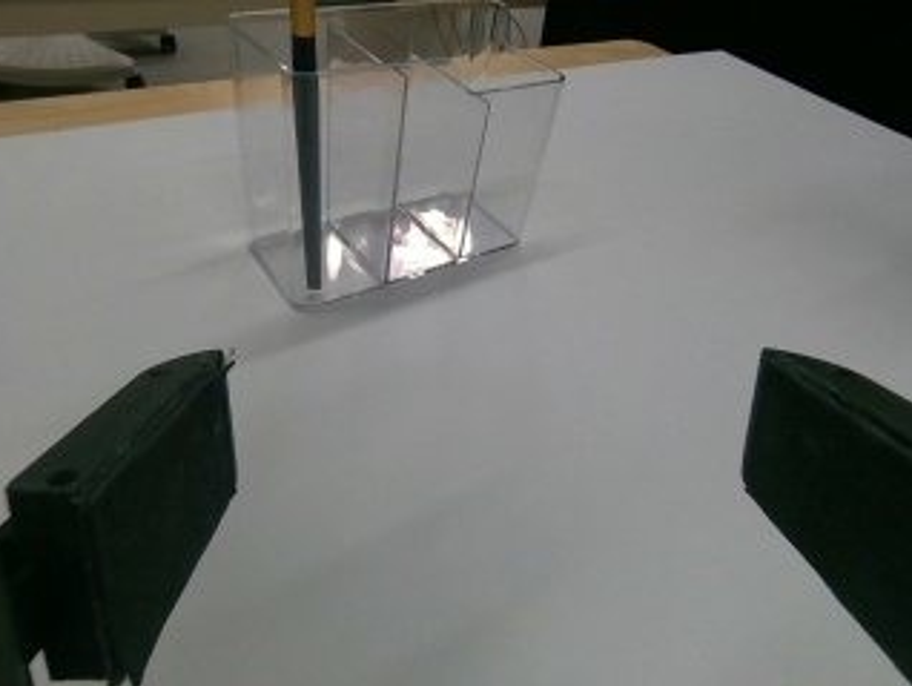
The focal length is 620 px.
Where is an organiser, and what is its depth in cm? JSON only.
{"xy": [434, 101], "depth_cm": 23.0}
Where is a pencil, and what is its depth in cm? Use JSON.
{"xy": [311, 196], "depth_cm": 22.9}
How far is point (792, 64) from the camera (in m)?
1.214
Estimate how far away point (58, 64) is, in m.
1.546
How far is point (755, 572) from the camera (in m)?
0.200
